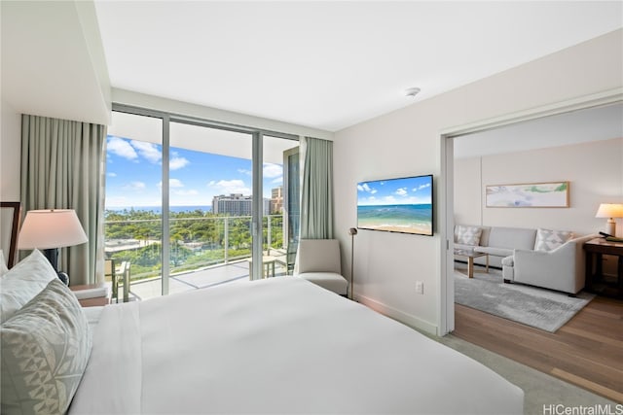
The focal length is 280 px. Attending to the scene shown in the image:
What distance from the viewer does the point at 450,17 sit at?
1.66 metres

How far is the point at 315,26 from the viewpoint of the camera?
1.76m

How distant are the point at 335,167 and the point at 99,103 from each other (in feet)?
9.61

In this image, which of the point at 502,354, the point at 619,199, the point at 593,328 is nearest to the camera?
the point at 502,354

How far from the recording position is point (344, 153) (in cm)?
409

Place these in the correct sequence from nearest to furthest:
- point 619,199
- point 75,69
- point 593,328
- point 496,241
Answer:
point 75,69, point 593,328, point 619,199, point 496,241

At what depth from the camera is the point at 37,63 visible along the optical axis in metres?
1.50

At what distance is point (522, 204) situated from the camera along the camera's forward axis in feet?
18.7

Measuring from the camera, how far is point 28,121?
2332 mm

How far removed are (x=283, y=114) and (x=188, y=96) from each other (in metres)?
1.08

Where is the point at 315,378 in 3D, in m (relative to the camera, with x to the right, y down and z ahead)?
(0.02, 0.67, 1.08)

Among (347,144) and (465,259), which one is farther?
(465,259)

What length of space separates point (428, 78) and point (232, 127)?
91.7 inches

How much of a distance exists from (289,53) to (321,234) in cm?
262

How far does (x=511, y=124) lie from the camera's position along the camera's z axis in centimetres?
238

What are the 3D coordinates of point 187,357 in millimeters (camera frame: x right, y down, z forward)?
(-549, 664, 1221)

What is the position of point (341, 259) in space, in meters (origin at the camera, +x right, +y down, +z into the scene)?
(0.44, 0.77, 4.13)

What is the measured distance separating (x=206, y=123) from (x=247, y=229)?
143 cm

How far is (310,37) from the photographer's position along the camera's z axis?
187cm

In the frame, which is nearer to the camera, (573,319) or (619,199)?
(573,319)

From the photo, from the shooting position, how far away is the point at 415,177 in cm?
302

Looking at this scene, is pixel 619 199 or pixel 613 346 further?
pixel 619 199

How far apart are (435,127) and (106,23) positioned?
284 cm
